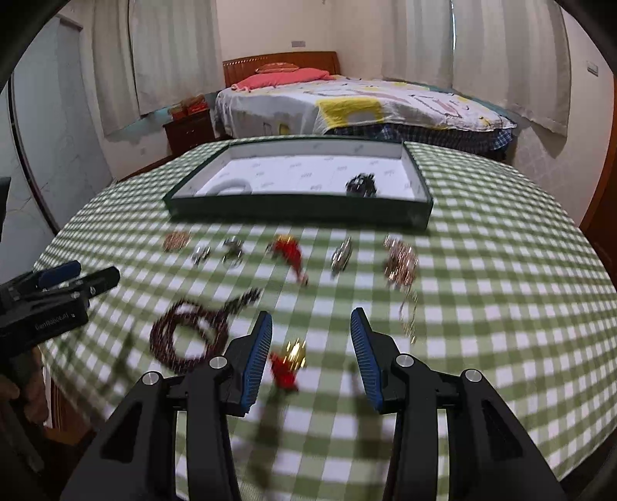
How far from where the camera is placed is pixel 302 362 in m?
0.145

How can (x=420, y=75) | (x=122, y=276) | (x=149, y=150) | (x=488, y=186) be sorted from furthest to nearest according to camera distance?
1. (x=149, y=150)
2. (x=420, y=75)
3. (x=488, y=186)
4. (x=122, y=276)

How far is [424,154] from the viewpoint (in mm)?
438

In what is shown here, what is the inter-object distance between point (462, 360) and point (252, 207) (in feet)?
0.809

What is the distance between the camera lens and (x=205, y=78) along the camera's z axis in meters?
1.670

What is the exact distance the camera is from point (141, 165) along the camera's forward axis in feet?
6.435

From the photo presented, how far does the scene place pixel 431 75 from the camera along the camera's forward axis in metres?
1.248

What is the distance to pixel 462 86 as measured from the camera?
1106 millimetres

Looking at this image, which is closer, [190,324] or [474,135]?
[190,324]

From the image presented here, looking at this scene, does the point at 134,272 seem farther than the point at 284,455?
Yes

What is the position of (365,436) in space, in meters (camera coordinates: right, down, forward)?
(0.031, 0.104, 0.106)

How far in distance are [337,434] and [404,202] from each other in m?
0.201

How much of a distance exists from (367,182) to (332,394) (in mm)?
249

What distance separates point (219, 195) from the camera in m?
0.246

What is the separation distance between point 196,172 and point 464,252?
38.7cm

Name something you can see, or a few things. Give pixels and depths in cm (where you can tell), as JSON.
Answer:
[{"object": "dark red bead necklace", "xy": [189, 335]}, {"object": "red-and-gold charm", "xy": [288, 362], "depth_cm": 14.0}]

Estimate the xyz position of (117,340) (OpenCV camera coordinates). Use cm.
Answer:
(-18.3, 7.8, 15.5)

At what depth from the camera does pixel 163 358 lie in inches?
5.74
